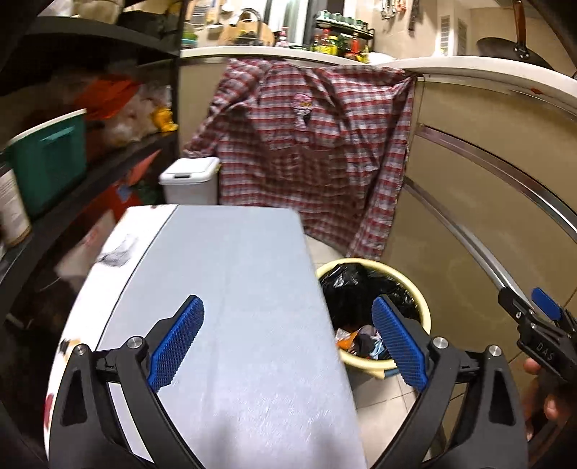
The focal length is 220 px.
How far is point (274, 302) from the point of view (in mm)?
356

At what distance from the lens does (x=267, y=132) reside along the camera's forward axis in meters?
0.828

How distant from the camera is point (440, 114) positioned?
1.359 feet

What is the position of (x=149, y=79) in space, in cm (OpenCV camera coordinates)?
(-58.7, -65.6, 62.3)

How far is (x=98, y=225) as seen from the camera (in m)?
0.421

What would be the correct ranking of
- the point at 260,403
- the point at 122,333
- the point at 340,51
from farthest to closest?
the point at 340,51
the point at 122,333
the point at 260,403

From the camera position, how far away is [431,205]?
488 mm

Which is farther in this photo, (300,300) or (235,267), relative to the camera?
(235,267)

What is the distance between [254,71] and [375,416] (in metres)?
1.205

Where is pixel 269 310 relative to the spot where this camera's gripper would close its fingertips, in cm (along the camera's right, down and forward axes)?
(-3.2, 8.7, 21.2)

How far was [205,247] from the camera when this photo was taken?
1.467 ft

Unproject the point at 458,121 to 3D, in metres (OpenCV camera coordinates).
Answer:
(0.398, -0.268, 0.357)

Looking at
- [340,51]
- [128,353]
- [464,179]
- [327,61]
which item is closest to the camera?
[128,353]

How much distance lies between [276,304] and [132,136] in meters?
0.712

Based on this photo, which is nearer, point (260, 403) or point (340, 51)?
point (260, 403)

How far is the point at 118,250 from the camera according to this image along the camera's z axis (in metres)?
0.388

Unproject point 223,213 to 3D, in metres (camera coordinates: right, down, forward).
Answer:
(-0.173, -0.058, 0.569)

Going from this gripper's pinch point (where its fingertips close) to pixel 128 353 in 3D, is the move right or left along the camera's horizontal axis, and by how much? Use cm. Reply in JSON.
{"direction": "left", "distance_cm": 5.7}

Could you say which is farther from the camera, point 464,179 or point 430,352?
point 464,179

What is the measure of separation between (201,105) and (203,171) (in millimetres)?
320

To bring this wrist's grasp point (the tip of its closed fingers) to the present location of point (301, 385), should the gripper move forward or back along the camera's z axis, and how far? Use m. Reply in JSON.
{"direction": "forward", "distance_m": 0.113}

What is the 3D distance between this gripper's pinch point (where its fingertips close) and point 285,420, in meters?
0.203

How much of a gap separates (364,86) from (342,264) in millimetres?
585

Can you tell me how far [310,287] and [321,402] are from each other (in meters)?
0.207

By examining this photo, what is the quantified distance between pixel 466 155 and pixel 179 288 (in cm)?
64.7

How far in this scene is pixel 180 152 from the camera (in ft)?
2.782

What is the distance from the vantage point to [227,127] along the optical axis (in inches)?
31.62
